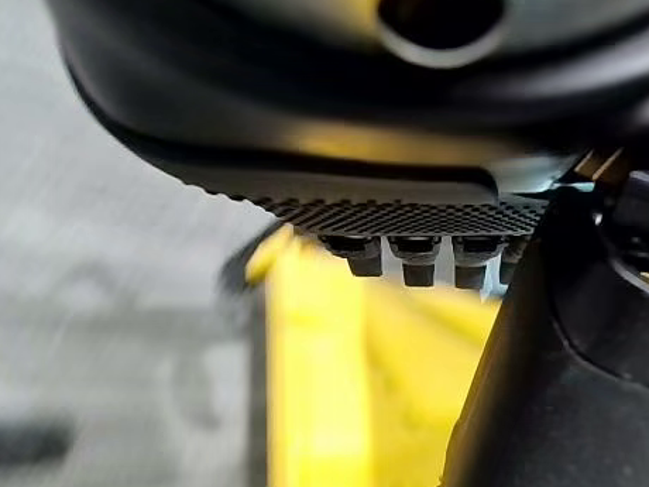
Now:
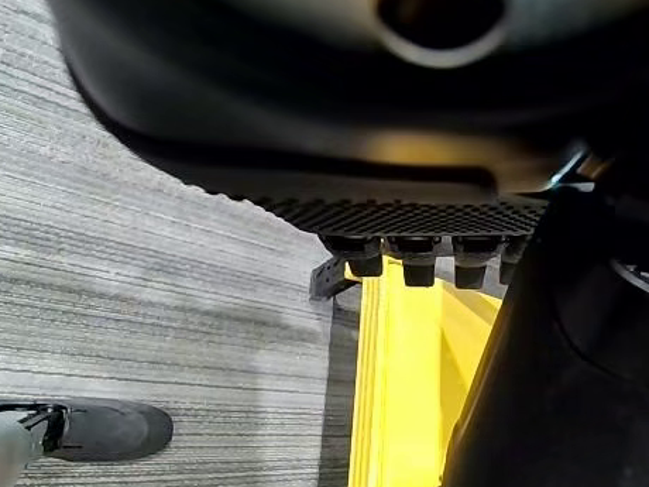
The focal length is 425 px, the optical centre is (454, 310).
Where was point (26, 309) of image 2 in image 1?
out of view
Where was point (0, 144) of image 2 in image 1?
out of view
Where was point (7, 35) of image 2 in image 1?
out of view
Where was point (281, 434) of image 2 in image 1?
[201, 431]
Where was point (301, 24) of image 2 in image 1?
on the gripper
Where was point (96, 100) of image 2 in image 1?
on the gripper
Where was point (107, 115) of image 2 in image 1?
on the gripper
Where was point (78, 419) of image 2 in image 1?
out of view
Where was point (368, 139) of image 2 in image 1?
on the gripper
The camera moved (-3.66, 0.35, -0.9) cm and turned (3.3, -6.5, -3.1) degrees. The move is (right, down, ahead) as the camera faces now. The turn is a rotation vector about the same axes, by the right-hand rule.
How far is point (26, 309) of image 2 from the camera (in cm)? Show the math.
In image 1: out of view, so can't triangulate
Depth by eye ~ 47.0 cm
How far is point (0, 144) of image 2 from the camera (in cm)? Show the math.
In image 1: out of view, so can't triangulate
Depth by eye ~ 47.9 cm
